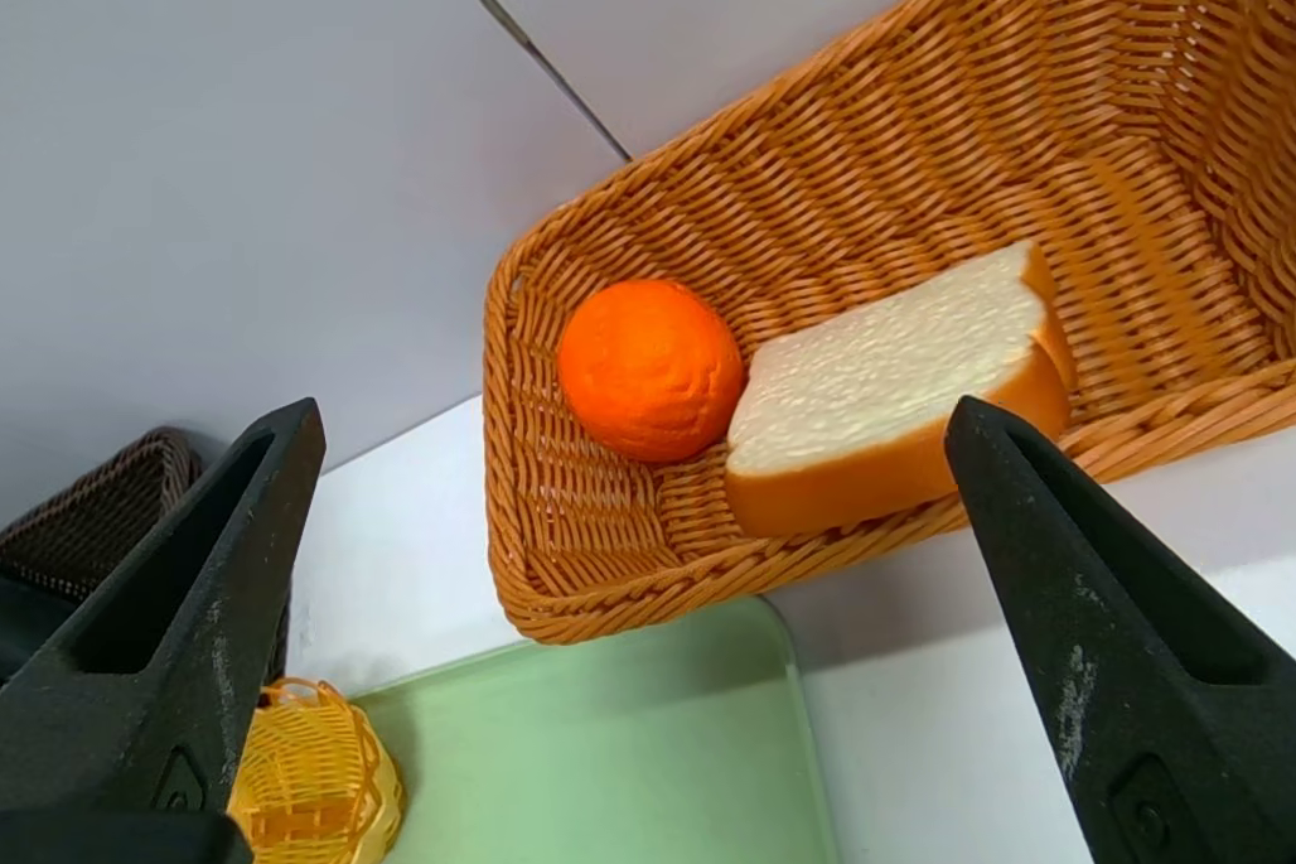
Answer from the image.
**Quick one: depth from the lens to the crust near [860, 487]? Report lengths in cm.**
In this image, the depth of the crust near [860, 487] is roughly 22.5 centimetres.

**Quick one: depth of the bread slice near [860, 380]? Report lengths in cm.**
In this image, the depth of the bread slice near [860, 380] is roughly 26.0 centimetres.

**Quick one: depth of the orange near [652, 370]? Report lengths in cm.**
In this image, the depth of the orange near [652, 370] is roughly 31.9 centimetres.

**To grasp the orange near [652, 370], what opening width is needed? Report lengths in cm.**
The estimated width of the orange near [652, 370] is 6.9 centimetres.

